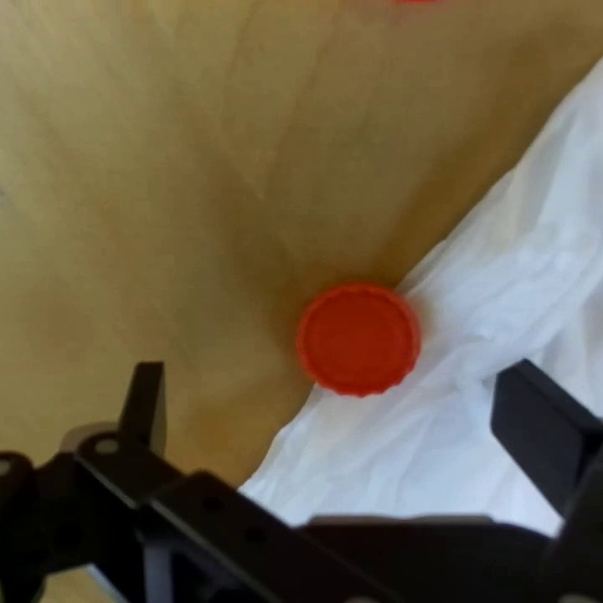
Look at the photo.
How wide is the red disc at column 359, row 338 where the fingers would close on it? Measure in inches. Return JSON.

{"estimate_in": 1.3}

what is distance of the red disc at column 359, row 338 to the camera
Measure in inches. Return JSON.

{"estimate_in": 6.4}

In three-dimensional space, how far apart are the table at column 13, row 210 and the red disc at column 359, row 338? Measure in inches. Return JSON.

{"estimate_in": 3.7}

